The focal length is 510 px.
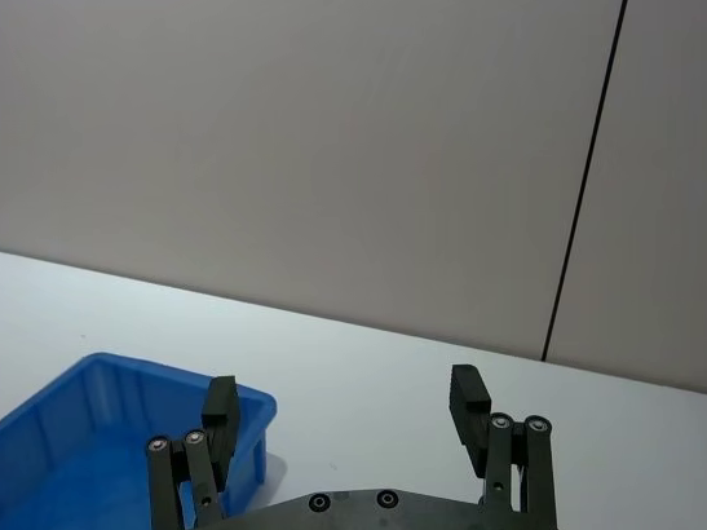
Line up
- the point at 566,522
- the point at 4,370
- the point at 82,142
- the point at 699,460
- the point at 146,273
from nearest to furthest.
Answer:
the point at 566,522, the point at 699,460, the point at 4,370, the point at 82,142, the point at 146,273

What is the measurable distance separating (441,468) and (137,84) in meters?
0.538

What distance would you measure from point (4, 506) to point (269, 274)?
14.26 inches

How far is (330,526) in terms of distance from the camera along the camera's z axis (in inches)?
4.30

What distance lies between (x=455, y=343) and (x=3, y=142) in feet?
2.232

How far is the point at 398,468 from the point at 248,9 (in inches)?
18.57

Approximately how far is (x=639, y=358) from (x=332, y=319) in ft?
1.102

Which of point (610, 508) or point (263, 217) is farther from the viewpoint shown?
point (263, 217)

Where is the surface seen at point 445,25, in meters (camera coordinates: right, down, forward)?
(0.085, -0.224, 0.472)

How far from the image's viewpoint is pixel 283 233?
2.022ft

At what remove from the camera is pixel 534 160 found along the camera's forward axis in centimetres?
49.4

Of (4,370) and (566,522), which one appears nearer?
(566,522)

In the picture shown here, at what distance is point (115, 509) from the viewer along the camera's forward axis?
37.5cm

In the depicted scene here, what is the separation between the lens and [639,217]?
19.08 inches

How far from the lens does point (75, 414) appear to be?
0.413 meters

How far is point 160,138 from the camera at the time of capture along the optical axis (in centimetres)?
61.7

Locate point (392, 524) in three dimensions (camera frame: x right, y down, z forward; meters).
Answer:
(0.008, 0.056, 0.110)

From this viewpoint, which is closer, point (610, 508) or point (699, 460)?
point (610, 508)

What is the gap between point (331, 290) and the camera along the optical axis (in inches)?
24.71

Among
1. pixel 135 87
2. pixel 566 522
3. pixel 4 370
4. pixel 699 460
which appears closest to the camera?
pixel 566 522

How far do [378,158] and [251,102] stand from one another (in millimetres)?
157

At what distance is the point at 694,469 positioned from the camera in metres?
0.443

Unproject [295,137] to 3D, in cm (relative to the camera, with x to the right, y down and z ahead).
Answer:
(-6.5, -14.2, 56.2)
